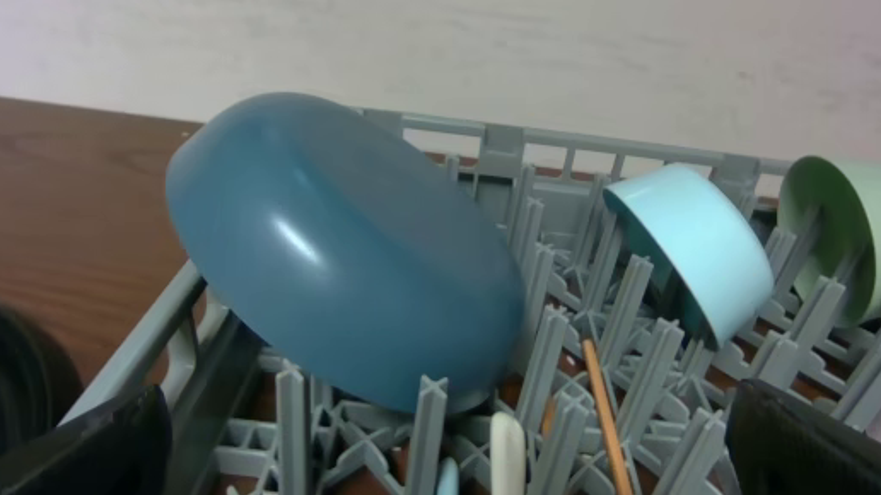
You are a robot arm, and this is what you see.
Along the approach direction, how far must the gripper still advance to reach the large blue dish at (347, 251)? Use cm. 11.6 cm
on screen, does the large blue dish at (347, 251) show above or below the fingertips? above
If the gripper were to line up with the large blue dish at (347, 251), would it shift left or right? left
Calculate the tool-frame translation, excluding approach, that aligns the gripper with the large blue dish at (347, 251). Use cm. 3.9 cm left, then 2.5 cm down
